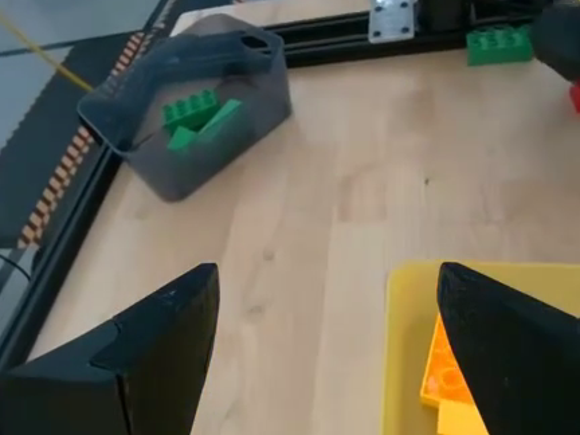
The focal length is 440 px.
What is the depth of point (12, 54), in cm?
276.0
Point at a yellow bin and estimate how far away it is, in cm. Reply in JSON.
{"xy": [575, 286], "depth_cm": 25.0}
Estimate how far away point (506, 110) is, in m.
0.402
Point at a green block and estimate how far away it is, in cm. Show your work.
Pixel: (497, 44)
Endpoints: (497, 27), (500, 63)
Apparent span = √((500 - 497)² + (63 - 27)²) = 36 px
Actual span ≈ 3.8 cm
Depth = focal length × actual span / apparent span = 440 × 3.8 / 36 = 46.4 cm
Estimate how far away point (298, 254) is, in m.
0.363
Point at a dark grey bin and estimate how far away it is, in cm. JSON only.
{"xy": [223, 57], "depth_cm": 52.3}
